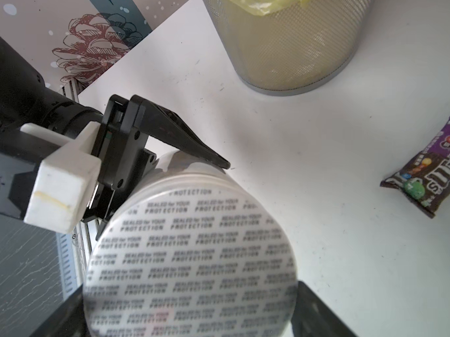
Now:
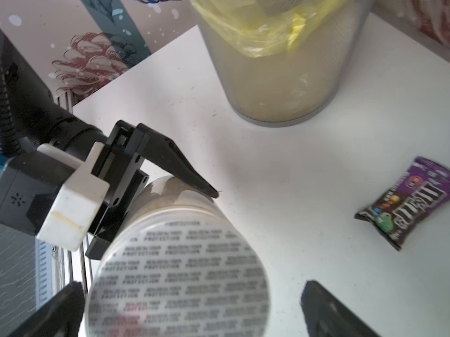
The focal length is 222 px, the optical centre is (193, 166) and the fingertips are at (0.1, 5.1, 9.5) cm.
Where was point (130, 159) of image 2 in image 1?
[128, 135]
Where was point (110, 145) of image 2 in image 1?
[106, 123]
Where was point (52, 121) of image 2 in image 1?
[47, 107]
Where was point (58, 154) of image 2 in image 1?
[43, 133]
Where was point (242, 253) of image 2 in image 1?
[264, 226]
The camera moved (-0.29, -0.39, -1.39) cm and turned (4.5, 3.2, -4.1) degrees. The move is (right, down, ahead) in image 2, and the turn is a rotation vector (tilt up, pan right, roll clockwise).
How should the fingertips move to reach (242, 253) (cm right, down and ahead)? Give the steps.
In image 1: (264, 226)
Lens distortion: small
Corrected for the turn = (264, 226) rotated by (-4.5, -3.2, 4.1) degrees = (247, 249)
Shift in x = 247 − 242 = 5 px, too small to triangulate
Depth ≈ 10.1 cm
Right of the camera ≈ 2.2 cm
Down from the camera ≈ 3.7 cm
From the fingertips = (right, down, depth) − fingertips = (2.2, 3.7, 10.1) − (0.1, 5.1, 9.5) = (2.1, -1.4, 0.6) cm
If I closed now, would that point be between the fingertips? maybe
